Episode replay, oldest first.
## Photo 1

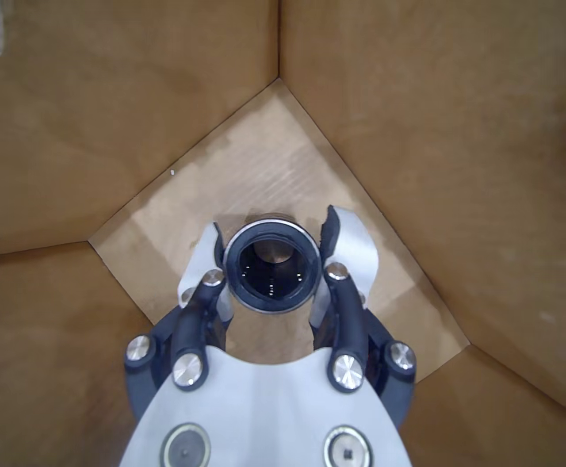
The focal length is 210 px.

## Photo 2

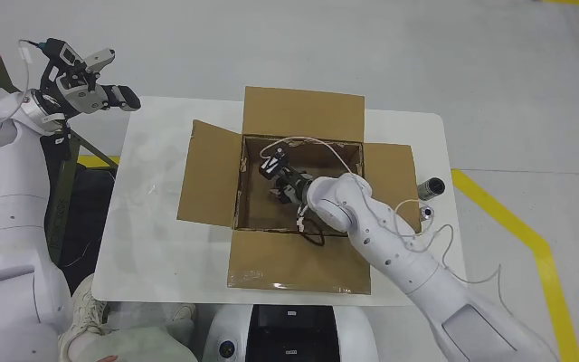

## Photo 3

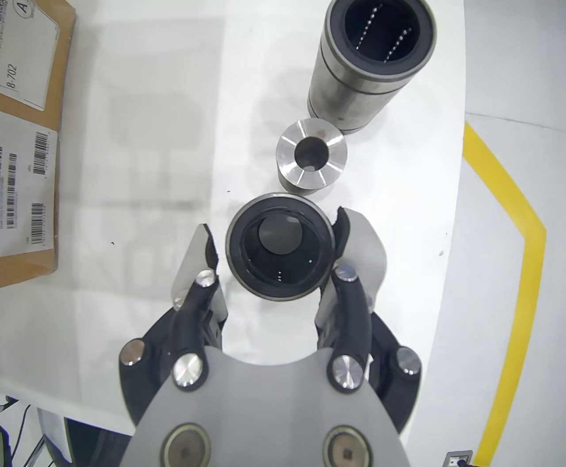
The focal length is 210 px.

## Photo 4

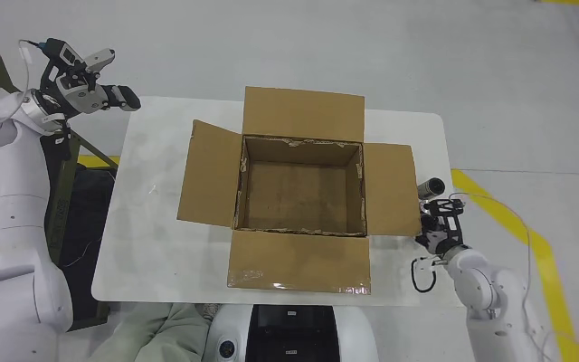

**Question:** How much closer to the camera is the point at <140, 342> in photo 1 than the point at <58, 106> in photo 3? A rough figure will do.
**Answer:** 88 millimetres.

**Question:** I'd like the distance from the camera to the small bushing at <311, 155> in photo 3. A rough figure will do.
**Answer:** Approximately 115 millimetres.

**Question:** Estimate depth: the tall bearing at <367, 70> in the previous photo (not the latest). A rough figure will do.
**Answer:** Approximately 86 millimetres.

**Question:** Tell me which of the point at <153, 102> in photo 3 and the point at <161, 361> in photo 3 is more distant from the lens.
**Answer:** The point at <153, 102> in photo 3.

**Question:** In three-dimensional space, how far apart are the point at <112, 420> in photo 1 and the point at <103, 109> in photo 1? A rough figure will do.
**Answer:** Approximately 166 millimetres.

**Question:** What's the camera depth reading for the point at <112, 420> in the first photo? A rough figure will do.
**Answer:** Approximately 111 millimetres.

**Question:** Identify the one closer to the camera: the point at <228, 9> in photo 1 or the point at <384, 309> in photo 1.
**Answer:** The point at <228, 9> in photo 1.

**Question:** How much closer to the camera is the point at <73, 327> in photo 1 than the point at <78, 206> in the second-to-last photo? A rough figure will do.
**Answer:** 46 millimetres.

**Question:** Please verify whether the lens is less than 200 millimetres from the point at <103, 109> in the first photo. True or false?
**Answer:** True.

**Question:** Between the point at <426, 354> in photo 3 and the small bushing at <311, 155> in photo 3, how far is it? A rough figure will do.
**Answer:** Approximately 185 millimetres.

